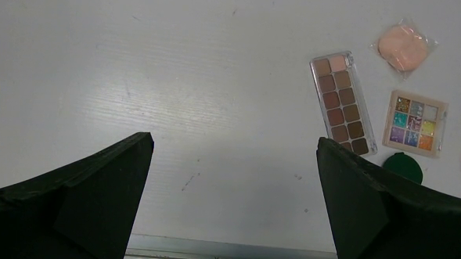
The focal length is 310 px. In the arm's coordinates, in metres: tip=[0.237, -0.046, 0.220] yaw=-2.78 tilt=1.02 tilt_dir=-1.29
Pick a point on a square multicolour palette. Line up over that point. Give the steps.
Square multicolour palette: at (414, 128)
Where the gripper would land: (218, 146)
Gap right in the picture ≈ 0.243 m
Gap up in the picture ≈ 0.023 m
Picture right, in the arm's axes = (cos(yaw), sin(yaw)) = (cos(-2.78), sin(-2.78)) = (-0.935, -0.354)
Picture up, in the arm's axes = (-sin(yaw), cos(yaw)) = (0.354, -0.935)
Move = gap right × picture right + gap up × picture up = 0.243 × (-0.935, -0.354) + 0.023 × (0.354, -0.935) = (-0.219, -0.108) m
Goal = tip + move = (0.237, -0.046) + (-0.219, -0.108) = (0.018, -0.154) m
Length of the move = √((-0.219)² + (-0.108)²) = 0.244 m
Already lined up (within 0.02 m)? 0.244 ≥ 0.02, so no
